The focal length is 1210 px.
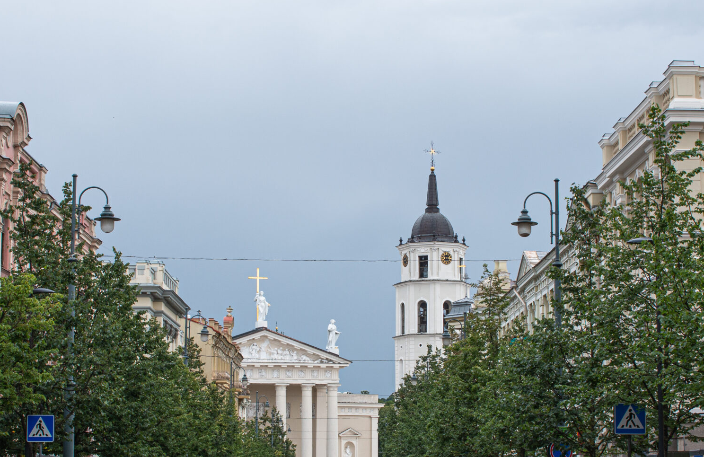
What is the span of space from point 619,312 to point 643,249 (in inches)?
49.5

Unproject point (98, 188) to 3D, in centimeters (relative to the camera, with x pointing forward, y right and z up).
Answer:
(3162, -666, 104)

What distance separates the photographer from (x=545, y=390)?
1099 inches

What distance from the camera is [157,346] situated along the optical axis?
38.0 m

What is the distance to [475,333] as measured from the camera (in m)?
49.8

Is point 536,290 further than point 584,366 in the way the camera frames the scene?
Yes

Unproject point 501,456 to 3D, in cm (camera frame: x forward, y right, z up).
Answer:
(4680, 582, -887)

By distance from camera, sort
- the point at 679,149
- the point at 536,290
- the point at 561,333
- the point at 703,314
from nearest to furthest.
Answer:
the point at 703,314 < the point at 561,333 < the point at 679,149 < the point at 536,290

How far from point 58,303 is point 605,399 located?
37.5 ft

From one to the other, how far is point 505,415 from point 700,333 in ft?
53.1

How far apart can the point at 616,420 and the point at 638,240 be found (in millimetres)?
3357

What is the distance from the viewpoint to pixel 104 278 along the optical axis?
3062 cm

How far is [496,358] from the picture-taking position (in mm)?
39708

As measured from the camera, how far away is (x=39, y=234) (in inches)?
1155

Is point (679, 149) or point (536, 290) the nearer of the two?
point (679, 149)

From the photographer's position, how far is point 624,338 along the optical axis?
22451 mm

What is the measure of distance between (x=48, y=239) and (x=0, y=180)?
47.0ft

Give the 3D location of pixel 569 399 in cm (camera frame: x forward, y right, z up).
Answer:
(2550, 459, -363)

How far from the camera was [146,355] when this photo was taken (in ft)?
133

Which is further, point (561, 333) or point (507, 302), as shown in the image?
point (507, 302)

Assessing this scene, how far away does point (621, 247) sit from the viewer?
2452 cm

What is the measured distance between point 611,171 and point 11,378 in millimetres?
30108

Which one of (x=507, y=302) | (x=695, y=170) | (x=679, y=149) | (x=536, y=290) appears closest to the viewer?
(x=695, y=170)
